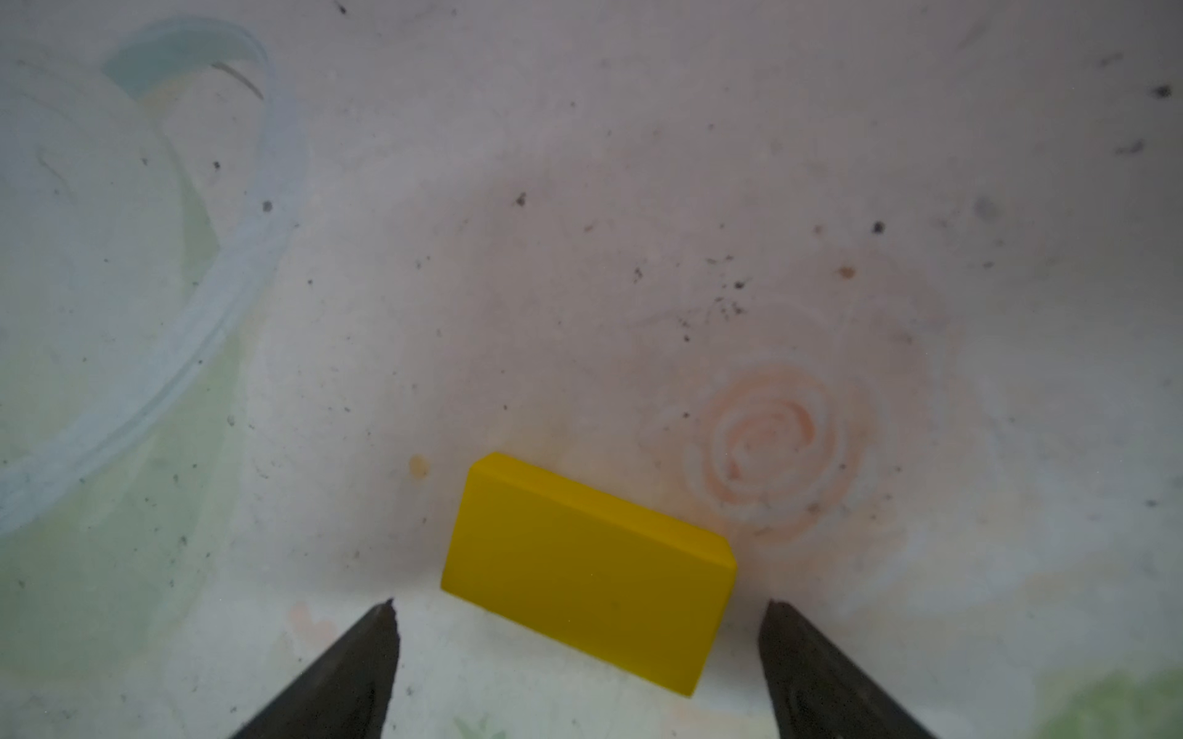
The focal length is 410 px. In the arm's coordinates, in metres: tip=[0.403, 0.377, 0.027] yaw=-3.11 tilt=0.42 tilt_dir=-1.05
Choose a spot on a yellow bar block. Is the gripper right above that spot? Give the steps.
Yellow bar block: at (586, 570)
Spot straight below the gripper: (575, 628)
Gap right in the picture: about 0.003 m
Gap up in the picture: about 0.015 m
Picture right, in the arm's axes = (cos(yaw), sin(yaw)) = (cos(-3.11), sin(-3.11)) = (-1.000, -0.032)
Picture up, in the arm's axes = (-sin(yaw), cos(yaw)) = (0.032, -1.000)
Move = gap right * picture right + gap up * picture up = 0.003 * (-1.000, -0.032) + 0.015 * (0.032, -1.000) = (-0.003, -0.015) m
Target = tip + move = (0.403, 0.377) + (-0.003, -0.015) = (0.400, 0.362) m
Distance to move = sqrt((-0.003)^2 + (-0.015)^2) = 0.015 m
Lined up (within 0.02 m)? 0.015 < 0.02, so yes
